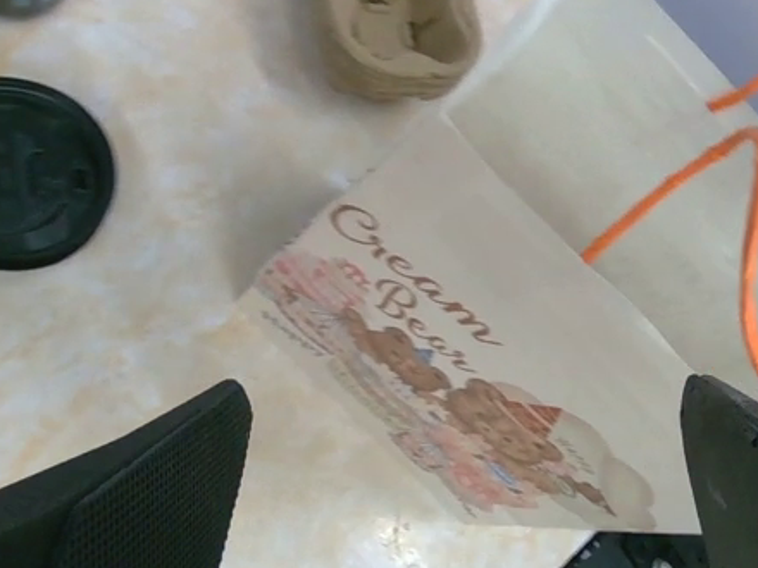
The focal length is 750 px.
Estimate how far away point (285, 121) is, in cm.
49.4
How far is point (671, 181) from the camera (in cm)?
33.5
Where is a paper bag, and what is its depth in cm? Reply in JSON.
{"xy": [505, 357], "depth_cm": 30.5}
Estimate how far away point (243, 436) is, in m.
0.14
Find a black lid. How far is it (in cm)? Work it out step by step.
Position in the image: (4, 150)
Endpoints: (8, 78), (8, 269)
Size in the image = 269 − 78 = 191 px
True size ≈ 9.4 cm
Depth = focal length × true size / size in the image = 750 × 9.4 / 191 = 36.9 cm
